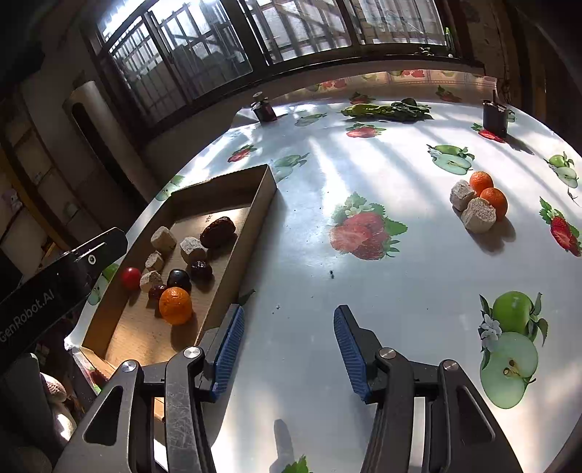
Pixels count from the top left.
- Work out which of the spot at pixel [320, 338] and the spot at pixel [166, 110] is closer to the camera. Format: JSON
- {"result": "spot at pixel [320, 338]"}
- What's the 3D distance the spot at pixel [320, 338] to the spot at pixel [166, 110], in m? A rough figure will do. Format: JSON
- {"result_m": 2.19}
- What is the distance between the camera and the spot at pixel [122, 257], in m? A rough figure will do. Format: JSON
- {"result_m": 0.33}
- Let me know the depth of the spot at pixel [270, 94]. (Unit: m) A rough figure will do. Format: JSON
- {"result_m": 1.11}
